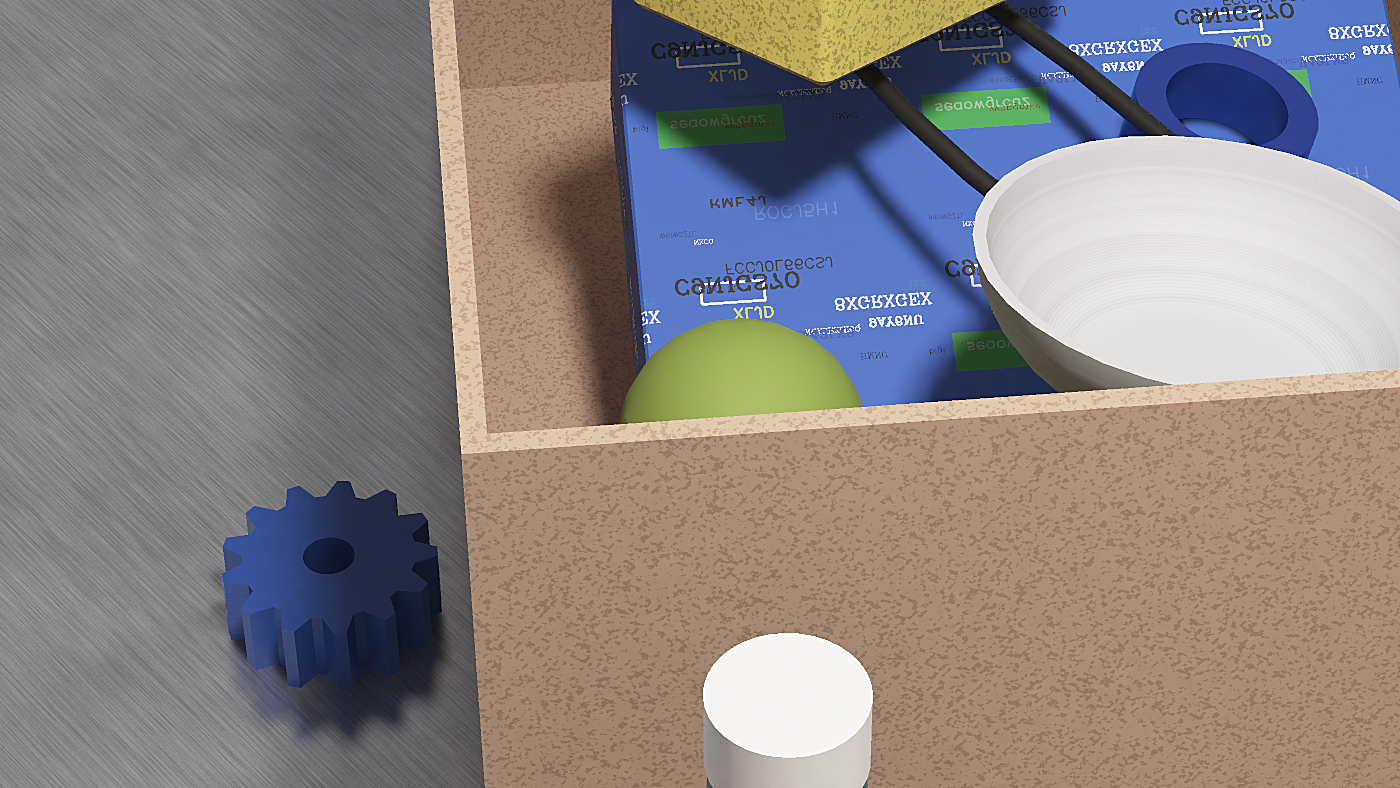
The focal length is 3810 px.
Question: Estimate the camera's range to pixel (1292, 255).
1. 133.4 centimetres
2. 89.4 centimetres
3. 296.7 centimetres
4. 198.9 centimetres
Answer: 2

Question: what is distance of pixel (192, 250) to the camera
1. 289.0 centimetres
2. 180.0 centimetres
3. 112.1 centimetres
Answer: 3

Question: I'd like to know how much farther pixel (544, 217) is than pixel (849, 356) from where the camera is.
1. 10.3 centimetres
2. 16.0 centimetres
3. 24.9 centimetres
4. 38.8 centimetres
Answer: 2

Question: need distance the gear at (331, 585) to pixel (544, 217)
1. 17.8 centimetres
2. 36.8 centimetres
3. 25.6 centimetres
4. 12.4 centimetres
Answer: 1

